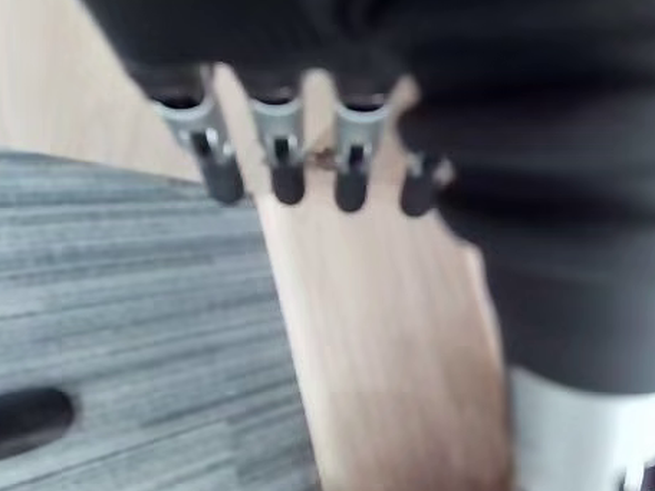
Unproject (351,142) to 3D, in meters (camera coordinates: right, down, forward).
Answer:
(0.007, -0.028, 0.122)

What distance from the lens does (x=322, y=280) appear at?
63.3cm

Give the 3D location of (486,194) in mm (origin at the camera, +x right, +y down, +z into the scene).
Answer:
(19, -6, 51)

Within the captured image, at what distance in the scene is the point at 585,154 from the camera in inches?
1.56

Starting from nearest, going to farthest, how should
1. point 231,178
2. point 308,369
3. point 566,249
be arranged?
point 566,249 < point 231,178 < point 308,369

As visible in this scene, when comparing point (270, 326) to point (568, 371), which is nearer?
point (568, 371)

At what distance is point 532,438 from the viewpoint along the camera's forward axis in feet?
0.182

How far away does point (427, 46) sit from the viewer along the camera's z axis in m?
0.046

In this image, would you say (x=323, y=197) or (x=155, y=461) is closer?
(x=155, y=461)

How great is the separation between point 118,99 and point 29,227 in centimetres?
23.2

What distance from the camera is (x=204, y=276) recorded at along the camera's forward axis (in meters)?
0.621

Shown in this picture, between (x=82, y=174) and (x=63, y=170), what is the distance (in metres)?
0.020

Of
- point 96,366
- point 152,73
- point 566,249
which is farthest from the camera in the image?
point 96,366

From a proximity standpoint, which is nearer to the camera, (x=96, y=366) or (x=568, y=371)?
(x=568, y=371)

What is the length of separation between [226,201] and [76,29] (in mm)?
243

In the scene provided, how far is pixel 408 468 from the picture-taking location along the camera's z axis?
0.624 meters

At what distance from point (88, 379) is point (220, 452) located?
7.44 inches

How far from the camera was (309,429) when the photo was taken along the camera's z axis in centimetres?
63.5

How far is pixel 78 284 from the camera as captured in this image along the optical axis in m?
0.546

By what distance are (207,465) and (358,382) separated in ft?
0.759

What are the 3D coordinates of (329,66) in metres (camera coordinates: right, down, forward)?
(0.000, -0.024, 0.060)

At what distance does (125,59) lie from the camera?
0.076m

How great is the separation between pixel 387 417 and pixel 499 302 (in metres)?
0.628
